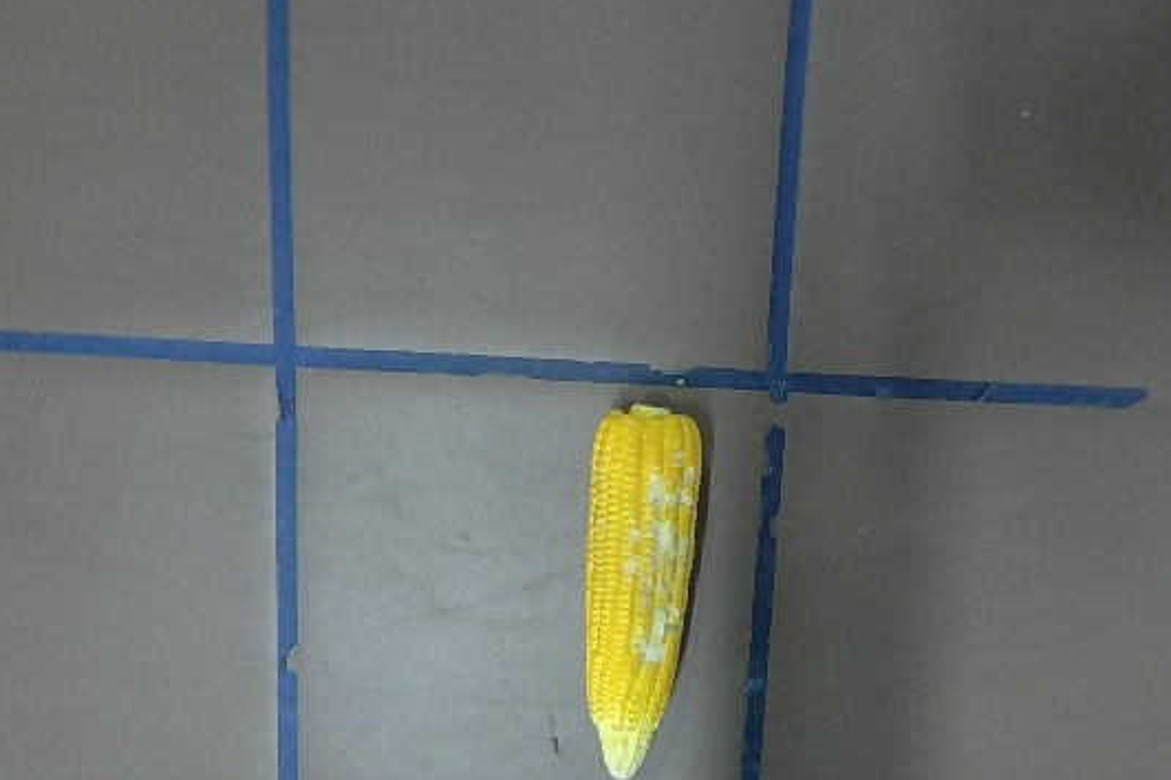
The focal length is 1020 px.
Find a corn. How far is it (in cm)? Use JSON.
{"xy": [647, 470], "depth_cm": 46.2}
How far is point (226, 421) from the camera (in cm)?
49.9
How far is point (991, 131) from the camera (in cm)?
48.4
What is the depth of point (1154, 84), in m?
0.482
